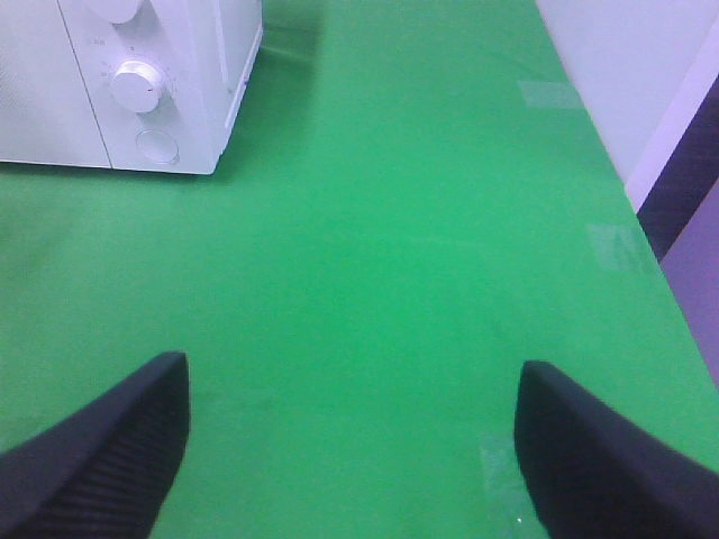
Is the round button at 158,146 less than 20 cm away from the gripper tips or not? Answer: No.
